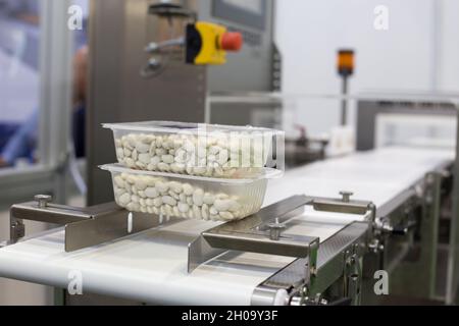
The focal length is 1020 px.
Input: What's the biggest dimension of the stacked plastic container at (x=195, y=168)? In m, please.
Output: 0.199
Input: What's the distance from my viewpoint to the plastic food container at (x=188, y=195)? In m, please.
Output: 1.117
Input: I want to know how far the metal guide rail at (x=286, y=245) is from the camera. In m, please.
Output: 1.040
